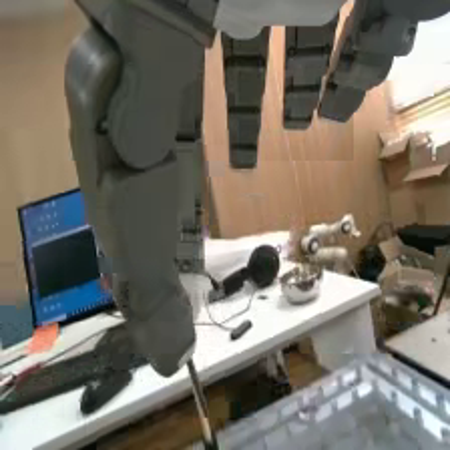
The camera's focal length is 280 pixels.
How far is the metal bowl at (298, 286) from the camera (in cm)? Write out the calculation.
Real span: about 10.6 cm
Opposite edges: (284, 294), (321, 275)
Span in pixels = sqrt((321 - 284)^2 + (294 - 275)^2) = 42 px
Depth = focal length * real span / span in pixels = 280 * 10.6 / 42 = 70.7 cm
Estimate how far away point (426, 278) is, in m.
1.91
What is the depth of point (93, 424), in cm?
51.8
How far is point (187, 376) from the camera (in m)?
0.56
